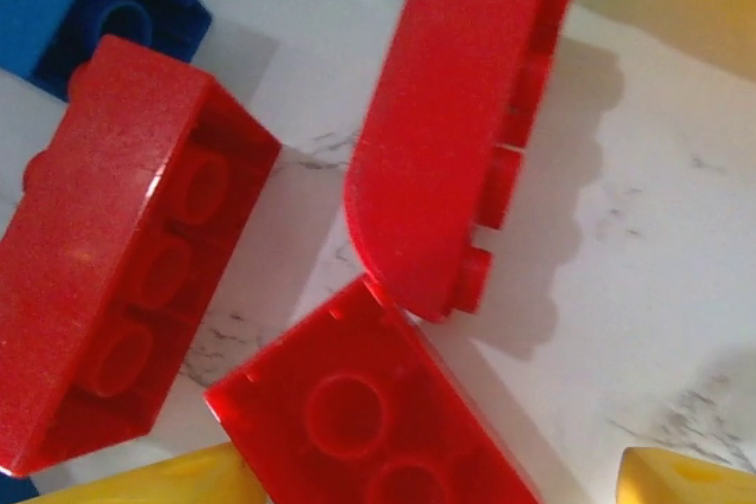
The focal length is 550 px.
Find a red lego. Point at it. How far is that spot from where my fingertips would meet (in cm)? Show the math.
Where the fingertips would meet: pixel (441, 473), depth ≈ 9.3 cm
Red lego: pixel (113, 252), depth ≈ 7.8 cm
Ahead = object depth − fingertip depth = 7.8 − 9.3 = -1.5 cm
Right of the fingertips ≈ -4.7 cm
Down from the fingertips ≈ -3.8 cm
Distance = √(ahead² + right² + down²) = √((-1.5)² + (-4.7)² + (-3.8)²) = 6.2 cm
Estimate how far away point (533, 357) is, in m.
0.10
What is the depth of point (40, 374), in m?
0.08
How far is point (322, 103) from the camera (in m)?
0.11
